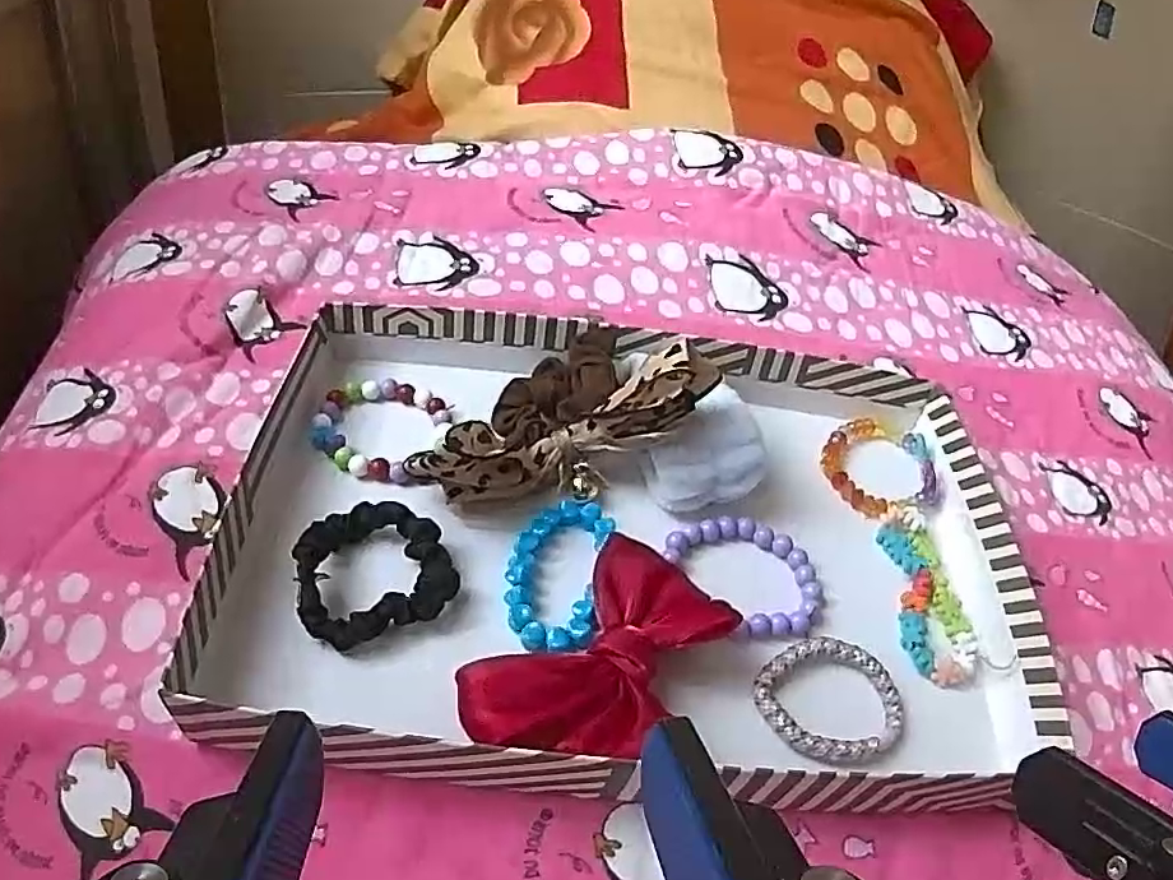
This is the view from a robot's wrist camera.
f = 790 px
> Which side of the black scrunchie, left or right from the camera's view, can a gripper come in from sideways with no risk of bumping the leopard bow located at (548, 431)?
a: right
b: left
b
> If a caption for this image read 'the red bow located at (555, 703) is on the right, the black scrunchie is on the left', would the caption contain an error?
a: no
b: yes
a
